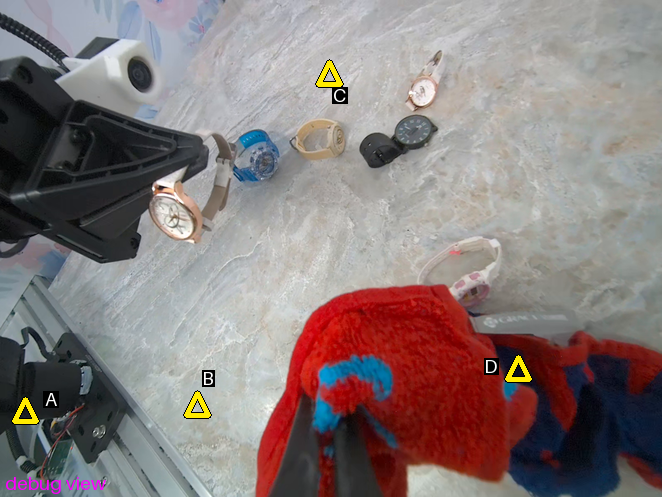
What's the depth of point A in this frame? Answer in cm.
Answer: 32.0
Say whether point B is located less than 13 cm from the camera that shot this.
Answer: No.
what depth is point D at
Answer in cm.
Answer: 18.7
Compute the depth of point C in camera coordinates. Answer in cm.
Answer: 40.9
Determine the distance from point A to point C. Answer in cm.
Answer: 54.5
